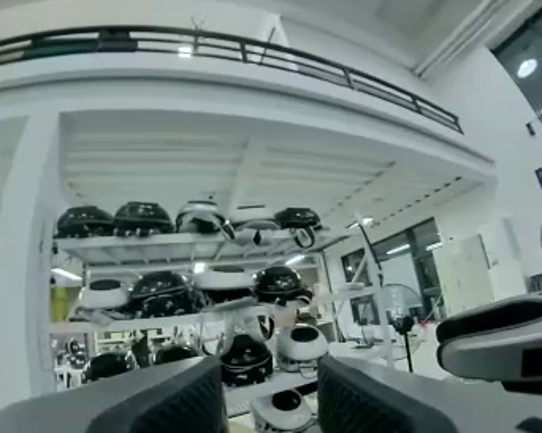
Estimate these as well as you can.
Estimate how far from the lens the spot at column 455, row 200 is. 376.9 centimeters
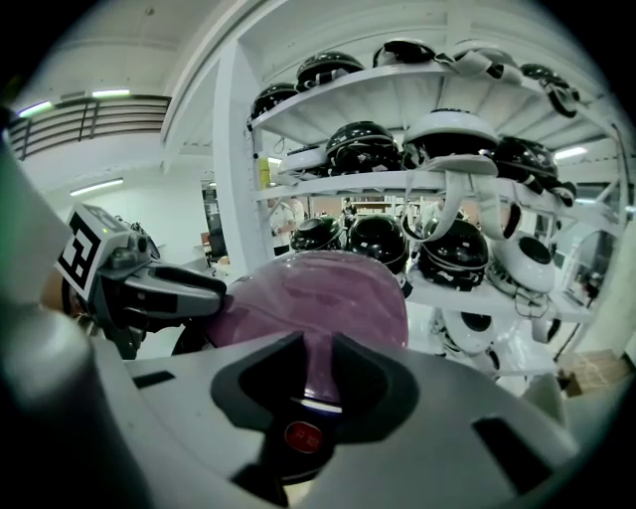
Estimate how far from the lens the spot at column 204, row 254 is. 356.5 centimeters
